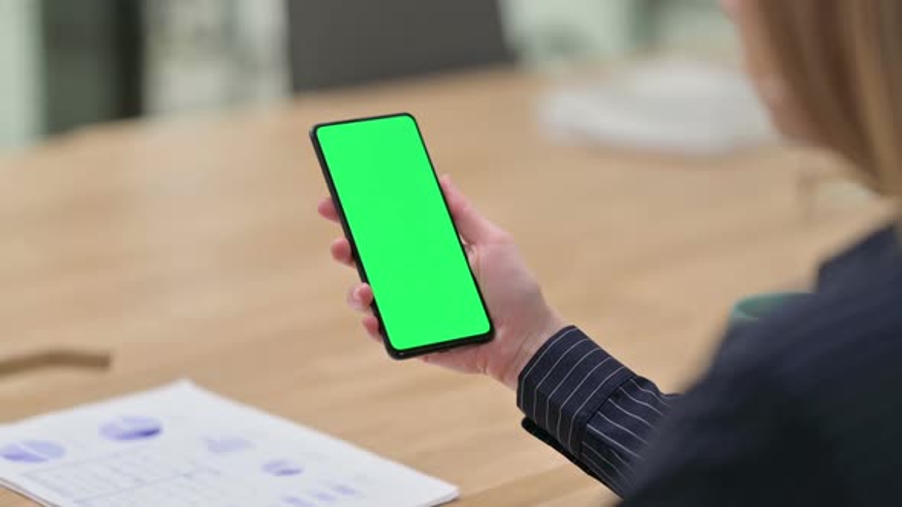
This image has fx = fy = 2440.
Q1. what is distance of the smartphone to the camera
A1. 149 cm.

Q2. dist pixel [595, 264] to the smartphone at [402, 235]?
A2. 48 cm.

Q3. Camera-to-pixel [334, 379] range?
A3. 167 cm.

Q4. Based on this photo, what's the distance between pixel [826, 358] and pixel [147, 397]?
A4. 61 cm.

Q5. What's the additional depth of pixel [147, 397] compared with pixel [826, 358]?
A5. 48 cm.

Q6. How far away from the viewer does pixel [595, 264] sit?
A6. 195 cm.

